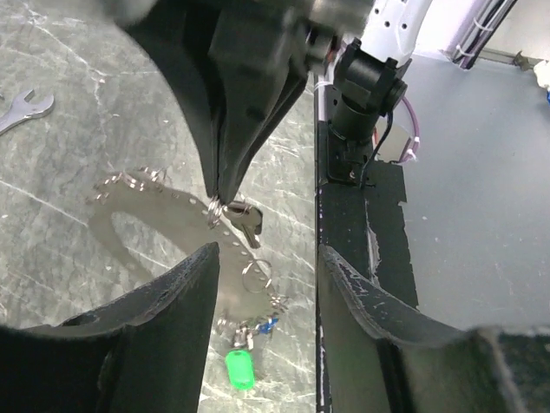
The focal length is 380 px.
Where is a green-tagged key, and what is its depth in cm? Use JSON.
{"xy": [239, 364], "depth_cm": 33.8}
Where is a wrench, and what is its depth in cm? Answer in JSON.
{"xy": [25, 111], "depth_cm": 48.0}
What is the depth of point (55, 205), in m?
0.421
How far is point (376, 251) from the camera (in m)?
0.455
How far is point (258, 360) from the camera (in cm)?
36.8
